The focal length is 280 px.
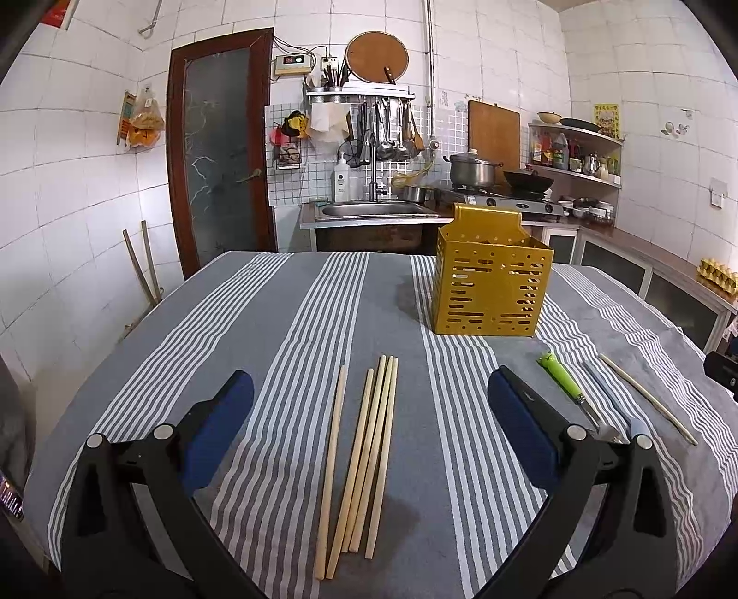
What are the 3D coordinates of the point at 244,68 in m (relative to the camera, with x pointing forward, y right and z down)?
(1.115, -0.700, -1.277)

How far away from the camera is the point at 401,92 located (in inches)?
51.07

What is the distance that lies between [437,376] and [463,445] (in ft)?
0.314

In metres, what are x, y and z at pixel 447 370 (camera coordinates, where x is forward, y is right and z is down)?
(0.307, 0.089, 0.087)

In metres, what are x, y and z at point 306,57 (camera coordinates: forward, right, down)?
(1.126, -0.341, -1.292)

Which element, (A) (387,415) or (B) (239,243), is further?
(B) (239,243)

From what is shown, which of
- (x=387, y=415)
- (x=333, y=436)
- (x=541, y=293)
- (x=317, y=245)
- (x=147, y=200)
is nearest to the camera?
(x=333, y=436)

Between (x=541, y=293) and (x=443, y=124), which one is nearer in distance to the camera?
(x=541, y=293)

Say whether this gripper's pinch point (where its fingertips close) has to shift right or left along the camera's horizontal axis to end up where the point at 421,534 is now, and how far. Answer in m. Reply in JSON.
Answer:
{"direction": "right", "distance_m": 0.037}

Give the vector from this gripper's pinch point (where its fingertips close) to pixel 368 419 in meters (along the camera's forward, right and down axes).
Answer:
(0.111, 0.000, 0.079)

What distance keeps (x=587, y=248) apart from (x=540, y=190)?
434 mm

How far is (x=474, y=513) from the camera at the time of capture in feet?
0.497

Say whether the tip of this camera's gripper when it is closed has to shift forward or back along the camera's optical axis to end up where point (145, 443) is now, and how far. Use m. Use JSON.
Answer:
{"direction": "back", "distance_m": 0.075}

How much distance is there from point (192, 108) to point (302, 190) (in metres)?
0.891

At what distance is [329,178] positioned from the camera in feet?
4.938

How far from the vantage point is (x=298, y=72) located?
3.817 feet

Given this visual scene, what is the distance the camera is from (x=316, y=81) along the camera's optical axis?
1202mm

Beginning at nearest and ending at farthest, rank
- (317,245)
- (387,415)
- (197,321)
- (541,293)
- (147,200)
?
(387,415)
(541,293)
(197,321)
(317,245)
(147,200)

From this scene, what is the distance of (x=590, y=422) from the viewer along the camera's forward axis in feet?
0.681

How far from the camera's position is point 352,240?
1.171m

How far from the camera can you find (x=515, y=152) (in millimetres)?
1595

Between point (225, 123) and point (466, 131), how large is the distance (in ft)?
4.755

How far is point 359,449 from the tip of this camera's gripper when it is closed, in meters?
0.124

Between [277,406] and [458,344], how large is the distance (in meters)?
0.227

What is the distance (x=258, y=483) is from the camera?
6.86 inches

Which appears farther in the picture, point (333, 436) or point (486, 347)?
point (486, 347)

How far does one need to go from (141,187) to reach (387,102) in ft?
5.107
